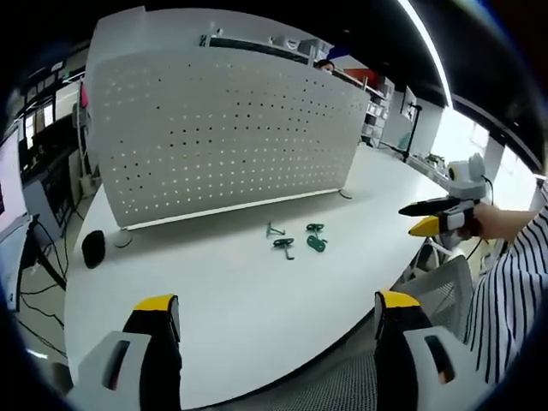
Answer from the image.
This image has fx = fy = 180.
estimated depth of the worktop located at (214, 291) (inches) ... 10.5
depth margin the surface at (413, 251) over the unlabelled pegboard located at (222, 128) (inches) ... 3.7
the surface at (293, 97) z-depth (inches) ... 13.7
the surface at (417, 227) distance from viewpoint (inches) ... 7.5
